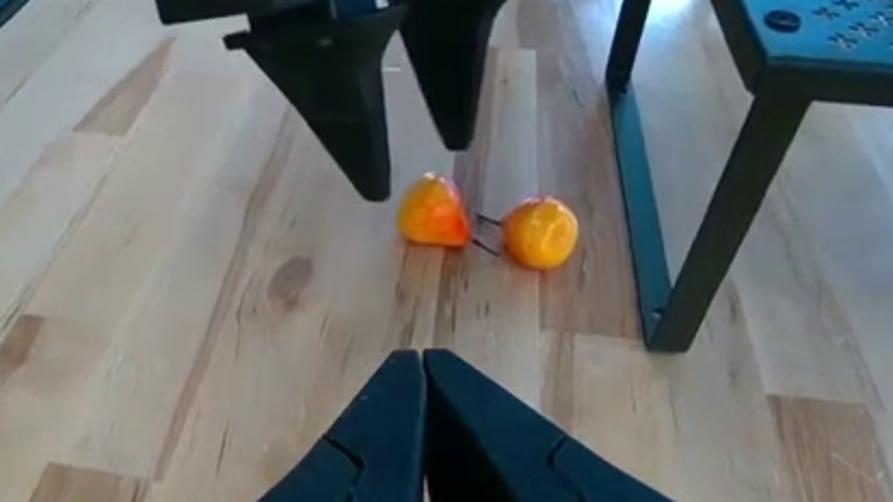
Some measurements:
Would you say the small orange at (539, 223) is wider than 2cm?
Yes.
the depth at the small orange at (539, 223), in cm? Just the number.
30.5
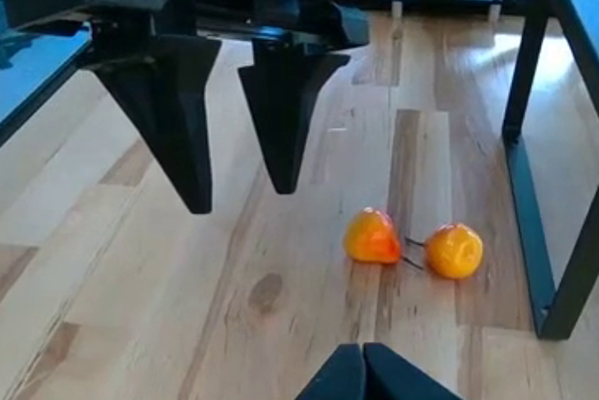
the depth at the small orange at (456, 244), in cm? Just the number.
30.4
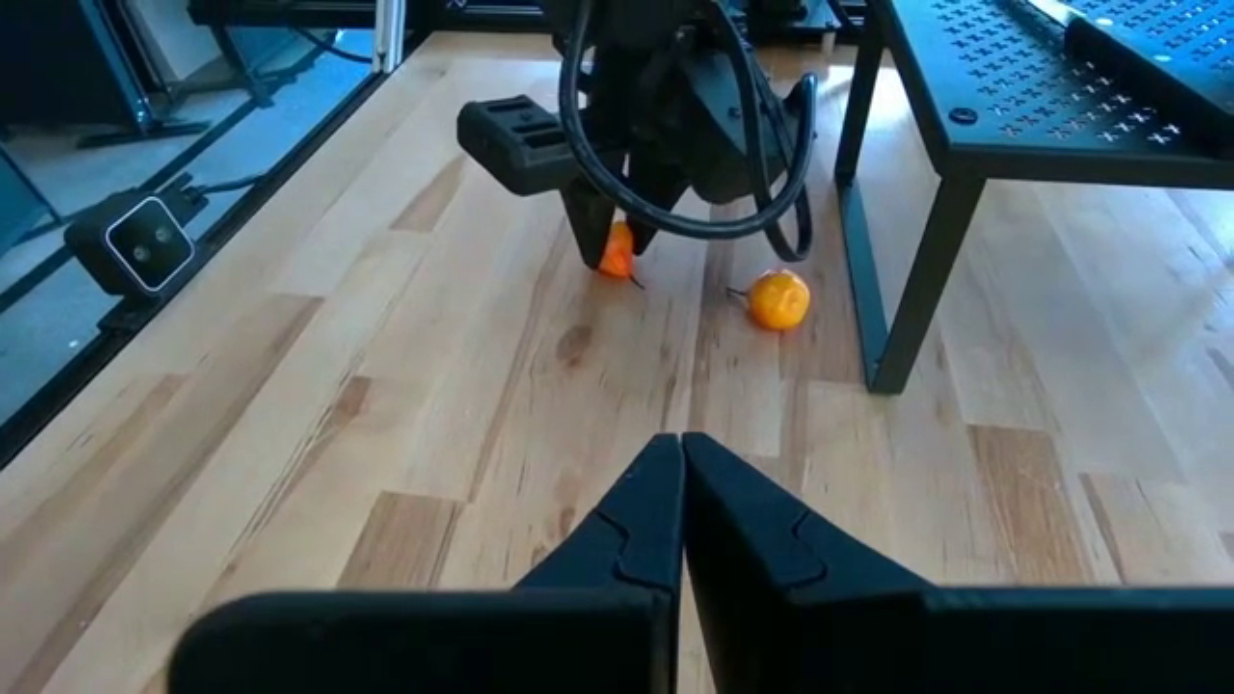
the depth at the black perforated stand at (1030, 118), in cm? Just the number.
22.5
